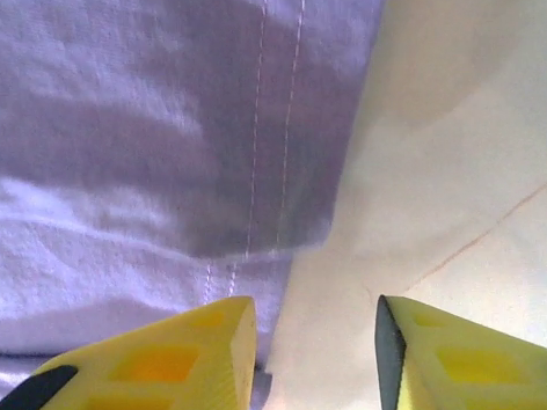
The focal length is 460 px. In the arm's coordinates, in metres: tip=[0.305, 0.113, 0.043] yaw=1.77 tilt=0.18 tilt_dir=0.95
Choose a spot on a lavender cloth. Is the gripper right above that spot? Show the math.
Lavender cloth: pixel (158, 39)
Going straight down, the gripper lands at: (305, 228)
Gap right in the image: about -0.026 m
Gap up in the image: about 0.051 m
Image right, in the arm's axes = (cos(yaw), sin(yaw)) = (cos(1.77), sin(1.77)) = (-0.198, 0.980)
Image up, in the arm's axes = (-sin(yaw), cos(yaw)) = (-0.980, -0.198)
Move = gap right * image right + gap up * image up = -0.026 * (-0.198, 0.980) + 0.051 * (-0.980, -0.198) = (-0.045, -0.036) m
Target = tip + move = (0.305, 0.113) + (-0.045, -0.036) = (0.260, 0.077) m
Distance to move = sqrt((-0.045)^2 + (-0.036)^2) = 0.058 m
Lined up (within 0.02 m)? 0.058 >= 0.02, so no
